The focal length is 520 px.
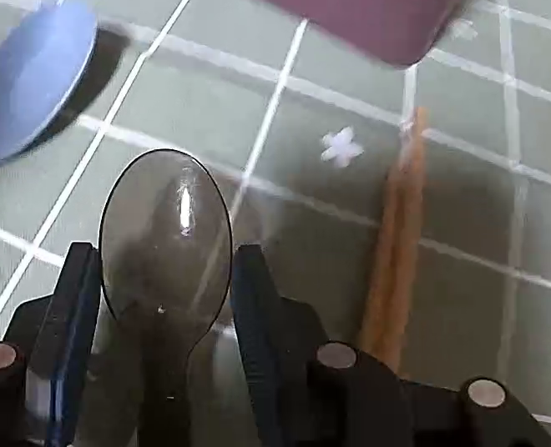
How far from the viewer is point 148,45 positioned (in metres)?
0.177

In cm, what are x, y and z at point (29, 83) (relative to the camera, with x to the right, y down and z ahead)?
(-8.0, -4.5, 15.0)

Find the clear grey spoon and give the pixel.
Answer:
(165, 236)

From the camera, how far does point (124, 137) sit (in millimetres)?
158

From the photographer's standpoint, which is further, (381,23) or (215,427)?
(381,23)

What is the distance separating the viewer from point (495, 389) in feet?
0.254

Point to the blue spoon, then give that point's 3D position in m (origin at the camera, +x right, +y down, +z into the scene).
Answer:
[1,111], at (-0.089, -0.035, 0.148)

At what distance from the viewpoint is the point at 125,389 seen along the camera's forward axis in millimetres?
125

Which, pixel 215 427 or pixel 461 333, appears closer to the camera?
pixel 215 427

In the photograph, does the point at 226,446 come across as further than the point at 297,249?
No

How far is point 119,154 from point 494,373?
5.46 inches

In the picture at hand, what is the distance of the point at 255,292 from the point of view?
102mm

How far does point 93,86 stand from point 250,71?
0.186 feet

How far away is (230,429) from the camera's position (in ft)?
0.415

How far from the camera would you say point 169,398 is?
0.122 metres

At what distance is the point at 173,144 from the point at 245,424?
88 millimetres

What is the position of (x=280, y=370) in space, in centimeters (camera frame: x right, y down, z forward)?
(0.1, 2.4, 8.2)

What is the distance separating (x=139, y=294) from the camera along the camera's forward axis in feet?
0.397
